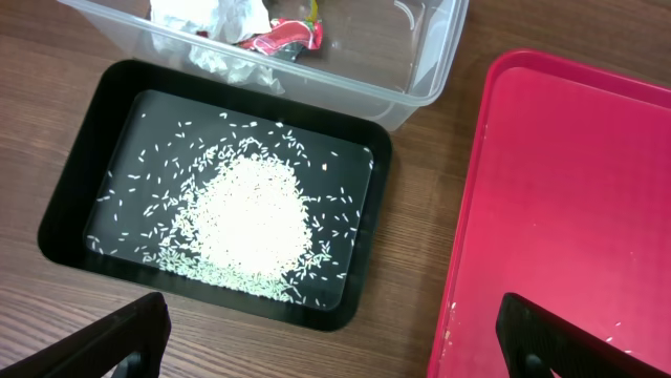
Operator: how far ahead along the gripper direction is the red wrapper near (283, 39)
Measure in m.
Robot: Something like 0.305 m.
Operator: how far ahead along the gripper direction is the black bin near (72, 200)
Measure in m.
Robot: Something like 0.199 m.
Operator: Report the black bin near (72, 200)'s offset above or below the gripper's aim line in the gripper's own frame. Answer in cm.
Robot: In the gripper's own frame, the vertical correction needed to align with the black bin near (72, 200) is 7.0 cm down.
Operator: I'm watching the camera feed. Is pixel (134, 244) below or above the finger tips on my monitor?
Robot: In the shot, pixel (134, 244) is above the finger tips.
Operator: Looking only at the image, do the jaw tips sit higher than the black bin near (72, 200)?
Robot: No.
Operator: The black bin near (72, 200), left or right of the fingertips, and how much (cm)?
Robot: Roughly 23.8 cm to the left for the black bin near (72, 200).
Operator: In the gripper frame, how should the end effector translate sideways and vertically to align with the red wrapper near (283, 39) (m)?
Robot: In the tool frame, pointing the fingers straight at the red wrapper near (283, 39) calls for a shift of 0.053 m to the left and 0.058 m up.
